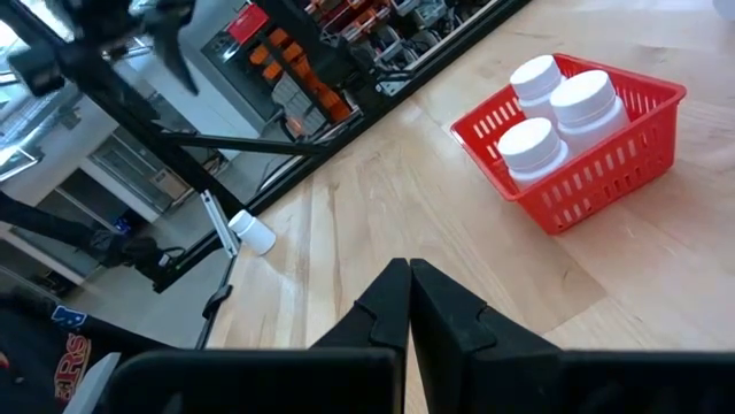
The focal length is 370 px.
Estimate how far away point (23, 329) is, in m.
1.012
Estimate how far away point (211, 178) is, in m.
0.748
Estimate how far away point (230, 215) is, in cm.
77.4
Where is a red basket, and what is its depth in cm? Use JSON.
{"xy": [632, 156], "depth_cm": 22.8}
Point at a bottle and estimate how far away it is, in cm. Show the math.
Pixel: (532, 147)
Endpoints: (517, 125), (547, 174)
Apparent size = sqrt((547 - 517)**2 + (174 - 125)**2) = 57 px
True size ~ 3.9 cm
Distance from the camera = focal length * true size / apparent size = 370 * 3.9 / 57 = 25.3 cm
